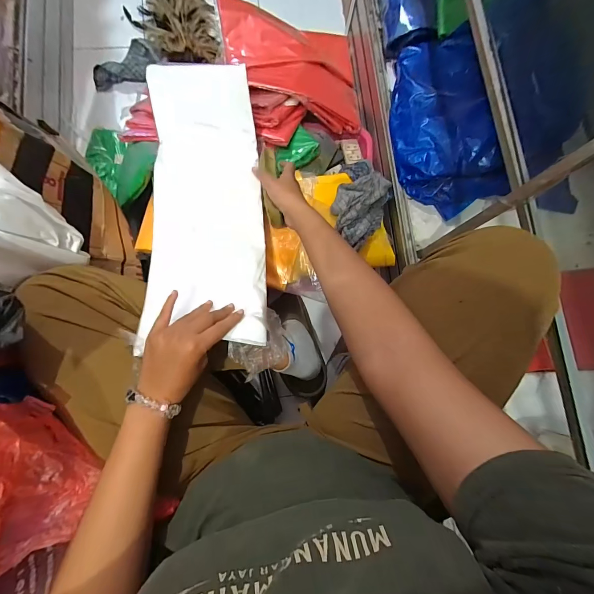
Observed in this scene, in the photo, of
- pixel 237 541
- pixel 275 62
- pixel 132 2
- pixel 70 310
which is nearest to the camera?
pixel 237 541

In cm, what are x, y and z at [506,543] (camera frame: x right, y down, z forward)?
(10.9, 12.8, 15.7)

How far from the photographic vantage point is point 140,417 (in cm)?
31.6

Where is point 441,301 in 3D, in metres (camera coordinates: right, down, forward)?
(0.151, 0.005, 0.316)

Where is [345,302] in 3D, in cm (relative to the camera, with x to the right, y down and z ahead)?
(5.4, 0.6, 34.1)

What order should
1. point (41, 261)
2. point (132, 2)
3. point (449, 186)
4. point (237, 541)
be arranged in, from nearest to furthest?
point (237, 541), point (41, 261), point (449, 186), point (132, 2)

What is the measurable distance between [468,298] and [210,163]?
45.0 centimetres

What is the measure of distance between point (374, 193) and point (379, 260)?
5.02 inches

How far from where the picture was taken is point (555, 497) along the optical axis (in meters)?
0.158

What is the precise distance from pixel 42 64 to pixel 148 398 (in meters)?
0.773

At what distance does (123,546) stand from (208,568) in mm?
126

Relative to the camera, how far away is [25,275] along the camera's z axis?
39.1 centimetres

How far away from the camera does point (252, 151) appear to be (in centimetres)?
53.0

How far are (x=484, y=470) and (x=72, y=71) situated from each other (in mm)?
1086

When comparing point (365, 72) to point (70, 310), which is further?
point (365, 72)

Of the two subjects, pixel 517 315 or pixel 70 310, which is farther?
pixel 70 310

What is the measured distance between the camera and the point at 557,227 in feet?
2.067

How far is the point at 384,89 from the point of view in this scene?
0.628 metres

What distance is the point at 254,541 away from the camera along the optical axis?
0.235 meters

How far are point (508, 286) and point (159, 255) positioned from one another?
0.442 meters

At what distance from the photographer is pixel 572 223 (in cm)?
61.2

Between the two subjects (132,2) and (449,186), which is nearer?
(449,186)

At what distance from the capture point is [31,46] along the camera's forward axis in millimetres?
601
